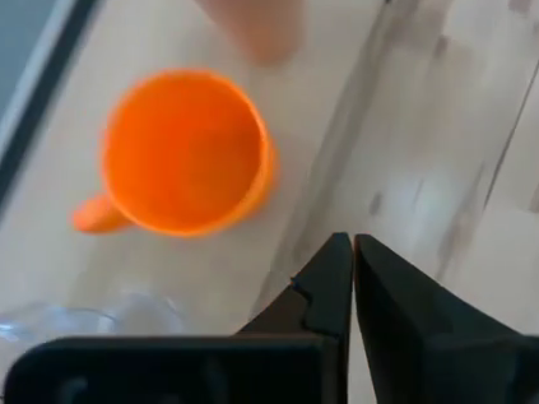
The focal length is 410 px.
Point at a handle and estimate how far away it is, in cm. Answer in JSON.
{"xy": [100, 218], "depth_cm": 21.8}
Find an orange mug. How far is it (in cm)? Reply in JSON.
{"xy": [187, 151], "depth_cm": 28.1}
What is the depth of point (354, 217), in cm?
33.8
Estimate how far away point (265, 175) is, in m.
0.224
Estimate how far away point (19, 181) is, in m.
0.297
